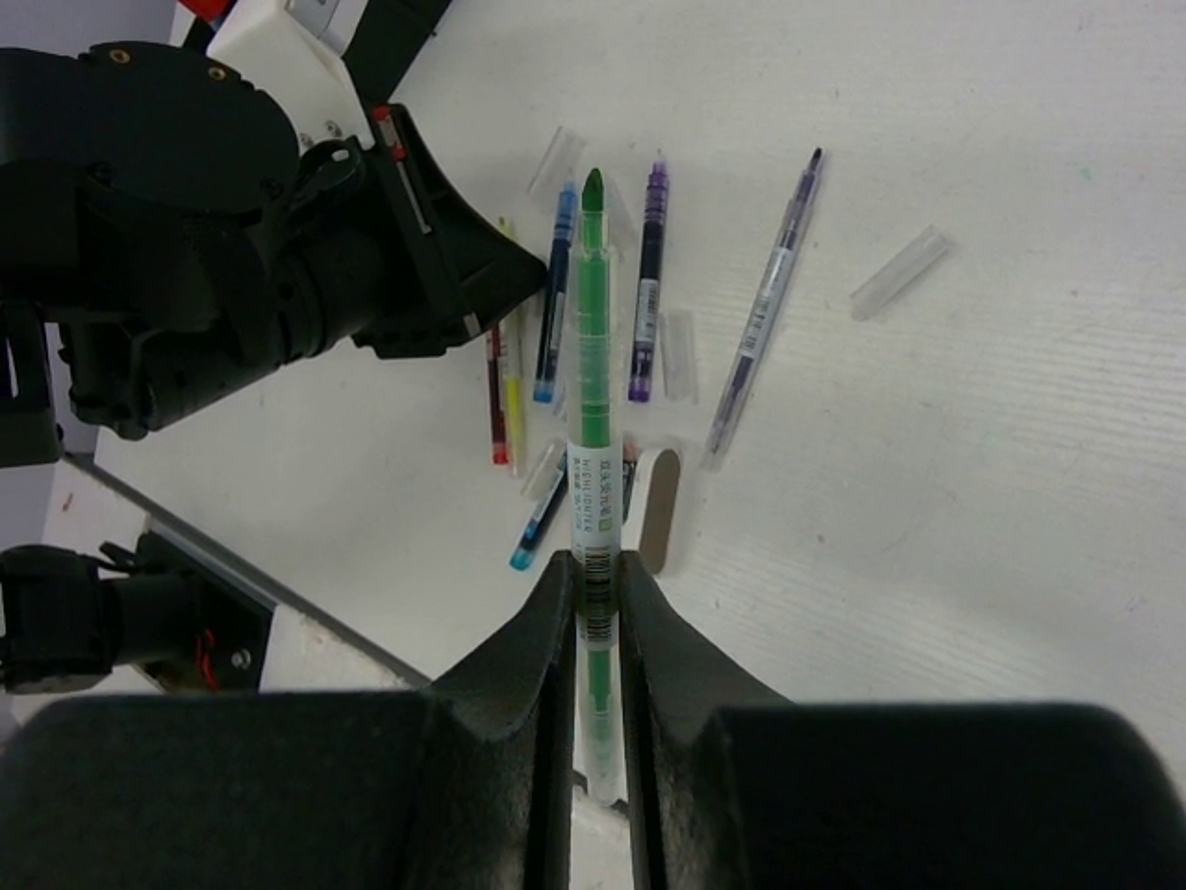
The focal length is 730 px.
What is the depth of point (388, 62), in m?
0.455
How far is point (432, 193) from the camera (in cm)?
30.1
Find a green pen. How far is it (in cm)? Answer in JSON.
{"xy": [595, 445], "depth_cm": 12.8}
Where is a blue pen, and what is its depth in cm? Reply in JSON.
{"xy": [553, 332], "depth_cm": 38.1}
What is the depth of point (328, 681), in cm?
46.3
